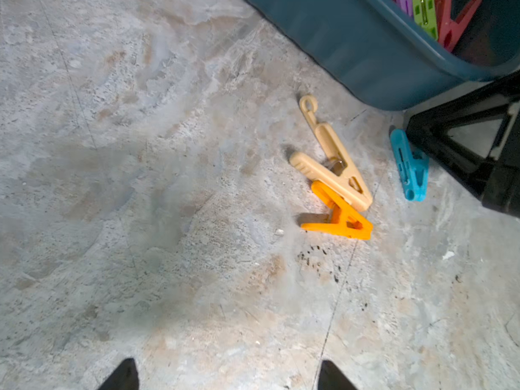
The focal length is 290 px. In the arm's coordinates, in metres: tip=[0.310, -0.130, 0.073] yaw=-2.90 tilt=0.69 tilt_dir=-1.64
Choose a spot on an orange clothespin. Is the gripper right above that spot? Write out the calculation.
Orange clothespin: pixel (347, 223)
Spot straight below the gripper: (199, 325)
Error right in the picture ≈ 0.097 m
Error up in the picture ≈ 0.055 m
Picture right, in the arm's axes = (cos(yaw), sin(yaw)) = (cos(-2.90), sin(-2.90)) = (-0.971, -0.239)
Picture up, in the arm's axes = (-sin(yaw), cos(yaw)) = (0.239, -0.971)
Move = error right × picture right + error up × picture up = 0.097 × (-0.971, -0.239) + 0.055 × (0.239, -0.971) = (-0.081, -0.077) m
New position = tip + move = (0.310, -0.130) + (-0.081, -0.077) = (0.229, -0.207) m
Length of the move = √((-0.081)² + (-0.077)²) = 0.112 m
Lined up (within 0.02 m)? 0.112 ≥ 0.02, so no
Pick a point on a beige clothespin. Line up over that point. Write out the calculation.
Beige clothespin: pixel (344, 179)
Spot straight below the gripper: (199, 325)
Error right in the picture ≈ 0.088 m
Error up in the picture ≈ 0.079 m
Picture right, in the arm's axes = (cos(yaw), sin(yaw)) = (cos(-2.90), sin(-2.90)) = (-0.971, -0.239)
Picture up, in the arm's axes = (-sin(yaw), cos(yaw)) = (0.239, -0.971)
Move = error right × picture right + error up × picture up = 0.088 × (-0.971, -0.239) + 0.079 × (0.239, -0.971) = (-0.067, -0.098) m
New position = tip + move = (0.310, -0.130) + (-0.067, -0.098) = (0.243, -0.228) m
Length of the move = √((-0.067)² + (-0.098)²) = 0.119 m
Already lined up (within 0.02 m)? 0.119 ≥ 0.02, so no
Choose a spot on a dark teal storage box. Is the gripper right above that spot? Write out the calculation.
Dark teal storage box: pixel (344, 22)
Spot straight below the gripper: (199, 325)
Error right in the picture ≈ 0.071 m
Error up in the picture ≈ 0.153 m
Picture right, in the arm's axes = (cos(yaw), sin(yaw)) = (cos(-2.90), sin(-2.90)) = (-0.971, -0.239)
Picture up, in the arm's axes = (-sin(yaw), cos(yaw)) = (0.239, -0.971)
Move = error right × picture right + error up × picture up = 0.071 × (-0.971, -0.239) + 0.153 × (0.239, -0.971) = (-0.032, -0.166) m
New position = tip + move = (0.310, -0.130) + (-0.032, -0.166) = (0.278, -0.296) m
Length of the move = √((-0.032)² + (-0.166)²) = 0.169 m
Lined up (within 0.02 m)? 0.169 ≥ 0.02, so no
